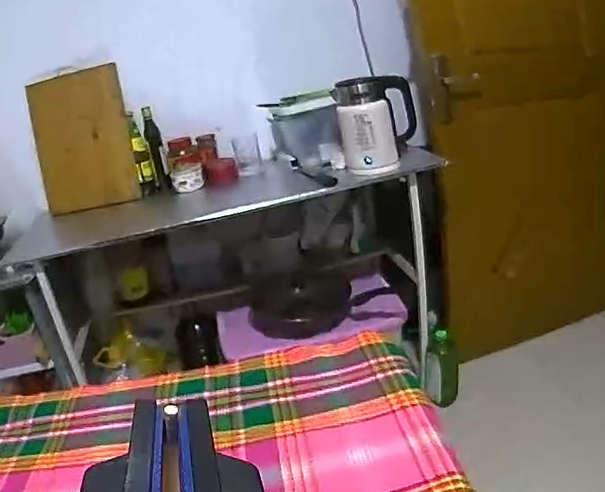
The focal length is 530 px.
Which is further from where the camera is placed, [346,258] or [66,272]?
[346,258]

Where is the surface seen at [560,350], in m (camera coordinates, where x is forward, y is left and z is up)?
(1.700, -0.931, -0.336)

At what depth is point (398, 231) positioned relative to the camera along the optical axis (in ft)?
5.516

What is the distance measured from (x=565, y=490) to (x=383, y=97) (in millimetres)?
1098

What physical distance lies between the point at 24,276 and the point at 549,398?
5.121 feet

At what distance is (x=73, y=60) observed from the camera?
148.6 centimetres

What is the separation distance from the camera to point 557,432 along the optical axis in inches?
53.45

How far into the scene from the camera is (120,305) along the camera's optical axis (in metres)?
1.594

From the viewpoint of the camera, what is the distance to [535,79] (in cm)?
147.6

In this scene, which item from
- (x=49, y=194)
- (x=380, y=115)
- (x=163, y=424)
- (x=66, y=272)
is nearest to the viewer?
(x=163, y=424)

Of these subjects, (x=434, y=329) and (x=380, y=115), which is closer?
(x=380, y=115)

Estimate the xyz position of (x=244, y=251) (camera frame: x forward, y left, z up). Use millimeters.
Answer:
(1670, 183, -16)

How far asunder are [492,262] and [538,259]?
20.4cm

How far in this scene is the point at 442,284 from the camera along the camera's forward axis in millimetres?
1661

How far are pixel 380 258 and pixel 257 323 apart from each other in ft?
1.587

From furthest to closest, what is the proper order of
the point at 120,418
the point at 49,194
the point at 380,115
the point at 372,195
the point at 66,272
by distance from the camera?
the point at 372,195 > the point at 49,194 > the point at 66,272 > the point at 380,115 > the point at 120,418

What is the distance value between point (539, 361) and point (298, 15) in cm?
136.9

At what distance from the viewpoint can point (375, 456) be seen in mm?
481

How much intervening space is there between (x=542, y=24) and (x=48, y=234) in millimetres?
1608

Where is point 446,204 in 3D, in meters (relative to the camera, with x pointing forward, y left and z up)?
(1.513, -0.423, 0.122)

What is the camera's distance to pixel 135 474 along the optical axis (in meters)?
0.084

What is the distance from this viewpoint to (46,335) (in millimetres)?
1270

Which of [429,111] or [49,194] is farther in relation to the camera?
[49,194]
